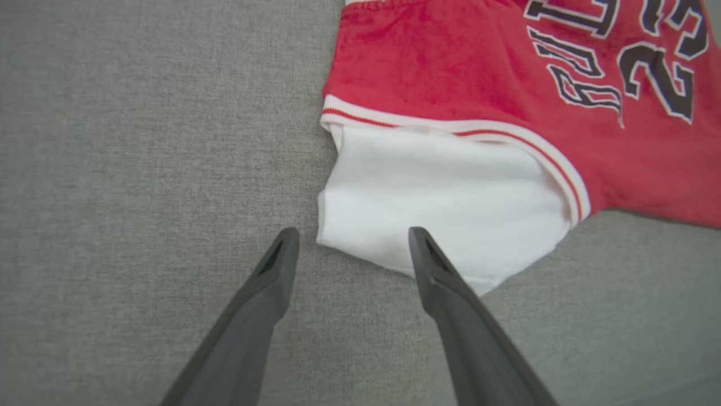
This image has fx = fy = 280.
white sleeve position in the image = column 439, row 198
